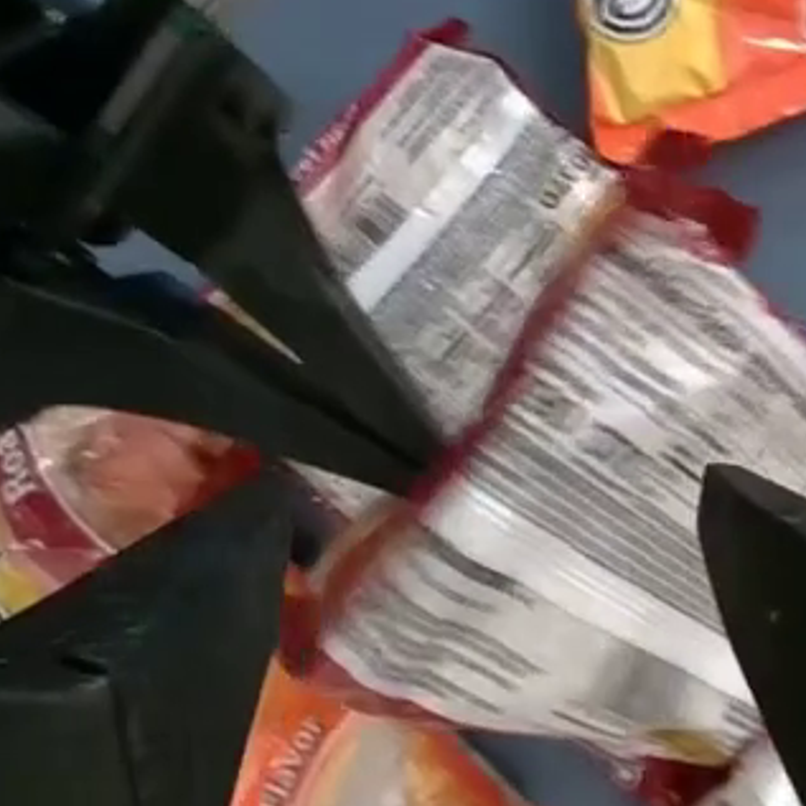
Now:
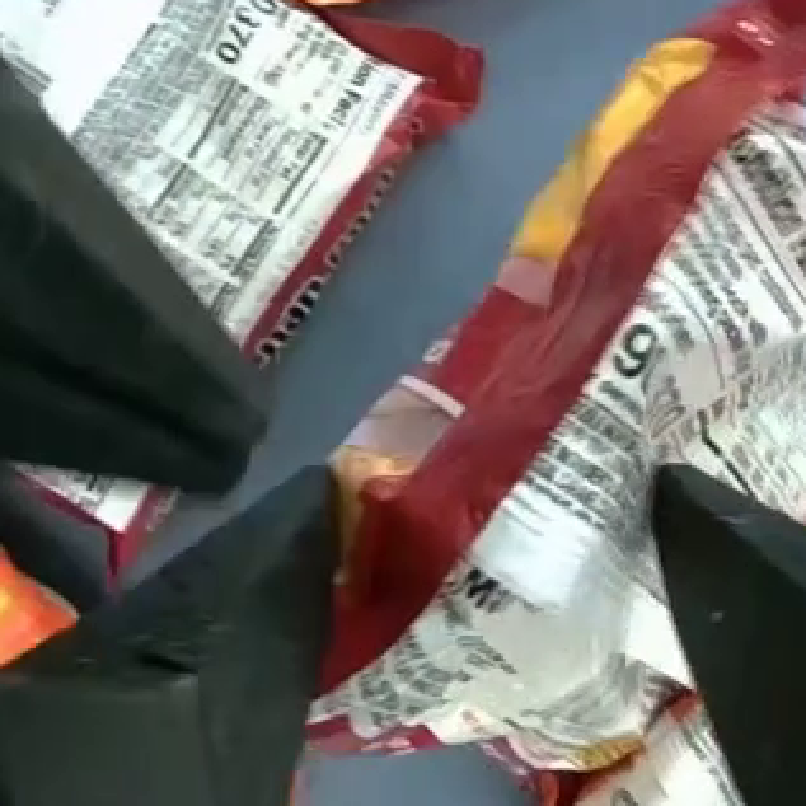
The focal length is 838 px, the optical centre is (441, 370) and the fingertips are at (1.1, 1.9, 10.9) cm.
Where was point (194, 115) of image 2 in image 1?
[516, 247]
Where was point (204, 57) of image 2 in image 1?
[529, 202]
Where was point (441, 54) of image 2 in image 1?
[721, 209]
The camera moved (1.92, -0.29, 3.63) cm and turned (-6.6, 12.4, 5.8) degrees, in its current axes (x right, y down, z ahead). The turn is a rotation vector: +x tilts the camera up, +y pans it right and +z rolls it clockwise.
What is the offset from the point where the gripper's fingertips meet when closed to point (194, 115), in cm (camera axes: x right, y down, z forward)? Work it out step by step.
Same point in image 1: (516, 247)
Lens distortion: small
With the camera's turn undone = (516, 247) rotated by (6.6, -12.4, -5.8) degrees = (315, 147)
Parallax in x = 315 - 194 = 121 px
Pixels from centre = 315 - 441 = -126 px
Depth = (focal length × move right - pixels from centre × move ahead) / parallax = (838 × 1.92 - (-126) × 3.63) / 121 = (1608.96 - (-457.38)) / 121 = 2066.34 / 121 = 17.1 cm
Right of the camera = (x - centre x) × depth / focal length = (194 - 441) × 17.1 / 838 = -5.0 cm
Down from the camera = (y - centre y) × depth / focal length = (115 - 370) × 17.1 / 838 = -5.2 cm
From the fingertips = (right, down, depth) - fingertips = (-5.0, -5.2, 17.1) - (1.1, 1.9, 10.9) = (-6.1, -7.1, 6.2) cm
Between the fingers? no
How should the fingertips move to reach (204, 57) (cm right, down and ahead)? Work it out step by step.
Same point in image 1: (529, 202)
Lens distortion: small
With the camera's turn undone = (529, 202) rotated by (6.6, -12.4, -5.8) degrees = (324, 99)
Parallax in x = 324 - 204 = 120 px
Pixels from centre = 324 - 441 = -117 px
Depth = (focal length × move right - pixels from centre × move ahead) / parallax = (838 × 1.92 - (-117) × 3.63) / 120 = (1608.96 - (-424.71)) / 120 = 2033.67 / 120 = 16.9 cm
Right of the camera = (x - centre x) × depth / focal length = (204 - 441) × 16.9 / 838 = -4.8 cm
Down from the camera = (y - centre y) × depth / focal length = (57 - 370) × 16.9 / 838 = -6.3 cm
From the fingertips = (right, down, depth) - fingertips = (-4.8, -6.3, 16.9) - (1.1, 1.9, 10.9) = (-5.9, -8.2, 6.0) cm
Between the fingers? no
